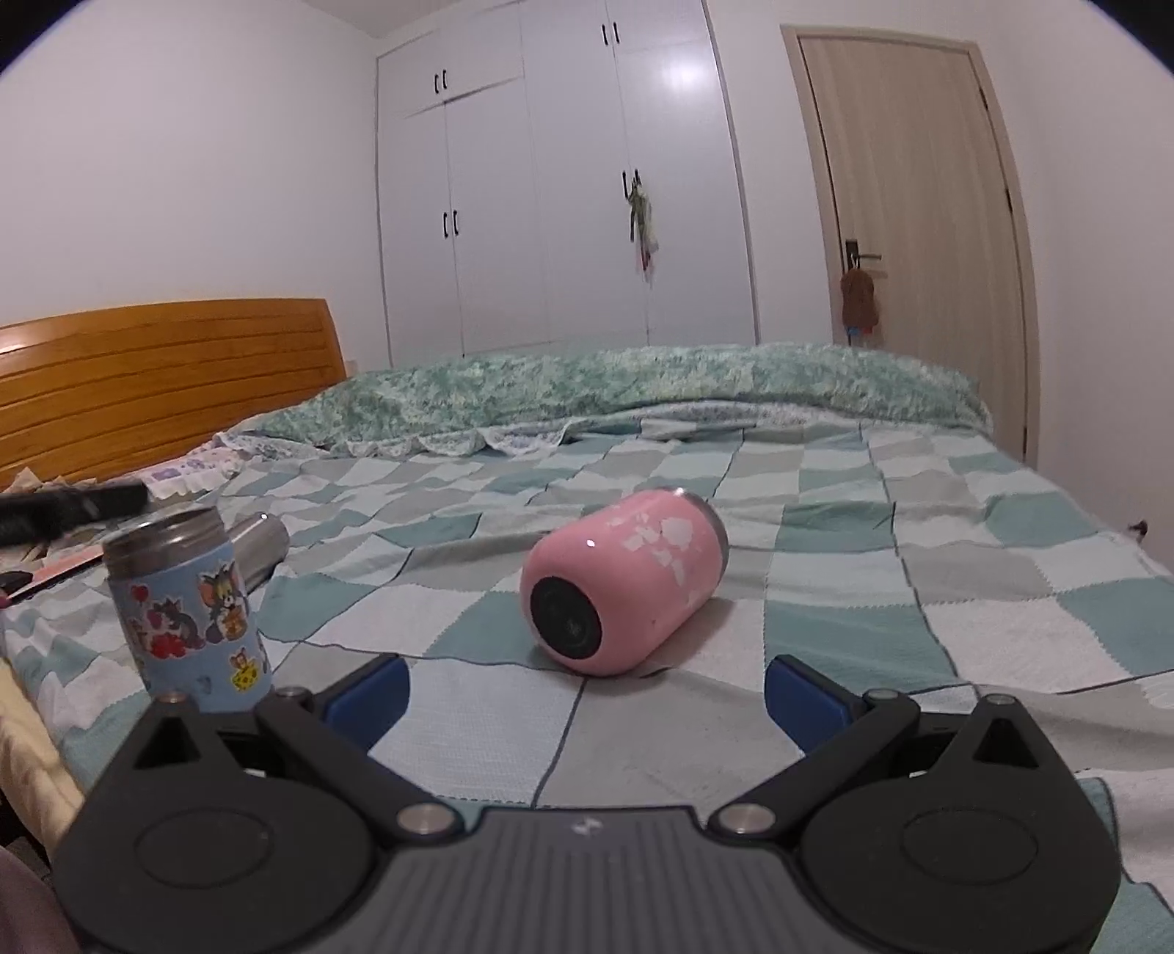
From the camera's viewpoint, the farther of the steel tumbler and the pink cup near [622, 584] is the steel tumbler.
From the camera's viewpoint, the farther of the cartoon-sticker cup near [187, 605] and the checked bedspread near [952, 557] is the checked bedspread.
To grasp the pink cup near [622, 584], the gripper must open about 8cm.
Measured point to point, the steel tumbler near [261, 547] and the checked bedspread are 59cm apart.
